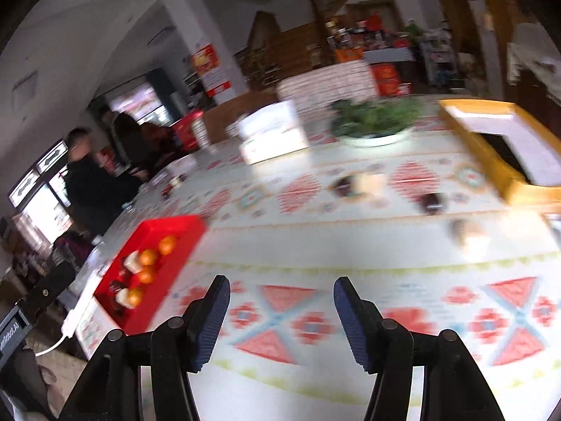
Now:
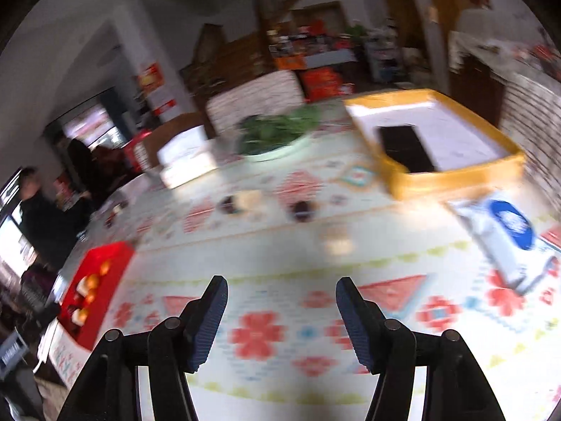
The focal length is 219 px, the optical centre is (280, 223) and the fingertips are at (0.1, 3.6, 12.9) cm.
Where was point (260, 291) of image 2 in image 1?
[399, 285]
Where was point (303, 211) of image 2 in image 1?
[435, 203]
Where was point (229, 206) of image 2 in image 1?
[345, 188]
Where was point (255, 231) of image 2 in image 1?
[381, 219]
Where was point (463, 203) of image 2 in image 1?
[557, 217]
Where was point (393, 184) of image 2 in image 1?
[507, 190]
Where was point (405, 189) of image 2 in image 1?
[517, 197]
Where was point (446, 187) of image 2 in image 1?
[543, 201]
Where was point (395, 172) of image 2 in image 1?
[512, 179]
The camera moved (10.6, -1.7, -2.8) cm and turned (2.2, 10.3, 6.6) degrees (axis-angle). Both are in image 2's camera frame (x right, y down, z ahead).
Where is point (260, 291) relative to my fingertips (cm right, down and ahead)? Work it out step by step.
Same point in image 1: (399, 285)
Lens distortion: too large to triangulate
Estimated depth ~ 21.8 cm
Right of the camera ~ -2.1 cm
Down from the camera ~ 7.1 cm
From the fingertips = (right, down, depth) - fingertips = (-2.1, 7.1, 21.8) - (0.1, 3.6, 12.9) = (-2.2, 3.5, 8.9) cm
Would the fingertips close on that exact spot? no
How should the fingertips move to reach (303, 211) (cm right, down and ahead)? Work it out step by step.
Same point in image 1: (435, 203)
Lens distortion: too large to triangulate
Estimated depth ~ 28.0 cm
Right of the camera = (x - centre x) * depth / focal length = (303 - 280) * 28.0 / 219 = 2.9 cm
Down from the camera = (y - centre y) * depth / focal length = (211 - 223) * 28.0 / 219 = -1.5 cm
From the fingertips = (right, down, depth) - fingertips = (2.9, -1.5, 28.0) - (0.1, 3.6, 12.9) = (2.8, -5.1, 15.1) cm
Would the fingertips close on that exact spot? no
